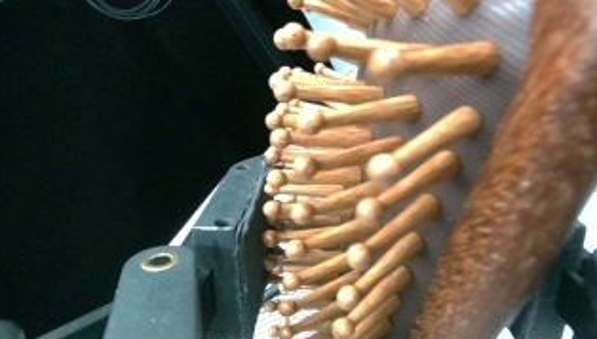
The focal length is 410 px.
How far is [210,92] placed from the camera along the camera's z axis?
140.3cm

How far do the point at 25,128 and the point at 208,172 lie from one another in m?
0.516

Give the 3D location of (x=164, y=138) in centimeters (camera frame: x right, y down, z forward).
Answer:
(-41.4, -9.8, 132.0)

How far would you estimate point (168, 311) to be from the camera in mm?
63

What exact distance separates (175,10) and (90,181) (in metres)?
0.579

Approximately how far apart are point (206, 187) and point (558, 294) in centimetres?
138.8

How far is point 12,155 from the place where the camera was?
1072 millimetres

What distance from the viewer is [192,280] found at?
6.9 centimetres

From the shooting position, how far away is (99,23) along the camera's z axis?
1192mm

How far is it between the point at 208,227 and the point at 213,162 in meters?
1.374

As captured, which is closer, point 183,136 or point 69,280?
point 69,280

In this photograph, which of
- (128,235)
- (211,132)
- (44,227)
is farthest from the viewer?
(211,132)

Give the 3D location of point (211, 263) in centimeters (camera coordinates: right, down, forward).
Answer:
(-1.6, 1.8, 7.9)

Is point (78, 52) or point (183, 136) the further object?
point (183, 136)

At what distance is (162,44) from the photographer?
1.305 meters

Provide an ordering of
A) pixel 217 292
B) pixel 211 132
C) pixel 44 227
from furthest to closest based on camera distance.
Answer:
pixel 211 132 → pixel 44 227 → pixel 217 292

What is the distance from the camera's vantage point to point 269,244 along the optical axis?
0.279ft

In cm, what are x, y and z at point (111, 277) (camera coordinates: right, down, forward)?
(-53.3, 30.7, 123.2)

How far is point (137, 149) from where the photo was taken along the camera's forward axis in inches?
50.02

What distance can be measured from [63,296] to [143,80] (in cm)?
63.6

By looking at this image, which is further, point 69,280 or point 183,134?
point 183,134

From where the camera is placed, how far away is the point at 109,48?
1.212 meters

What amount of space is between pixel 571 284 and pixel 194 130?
4.516 ft
